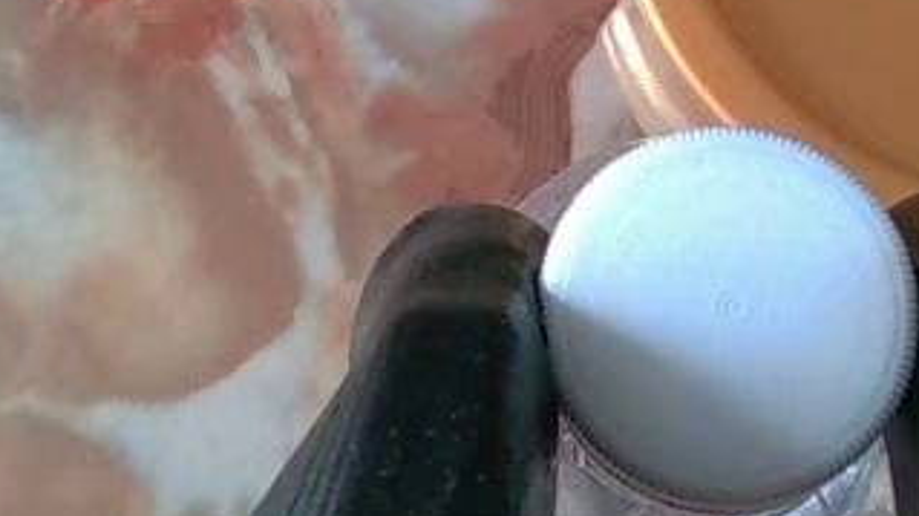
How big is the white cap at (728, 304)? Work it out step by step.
Actual span ≈ 2.7 cm
Edge pixels: (728, 131), (728, 508)
Span in the image = 508 - 131 = 377 px
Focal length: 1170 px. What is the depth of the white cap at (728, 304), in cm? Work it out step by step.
Depth = focal length × actual span / span in the image = 1170 × 2.7 / 377 = 8.4 cm
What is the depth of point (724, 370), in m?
0.08
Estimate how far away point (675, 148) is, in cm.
8.5
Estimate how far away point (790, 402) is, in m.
0.08
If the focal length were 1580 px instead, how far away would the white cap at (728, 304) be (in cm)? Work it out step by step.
Depth = focal length × actual span / span in the image = 1580 × 2.7 / 377 = 11.3 cm
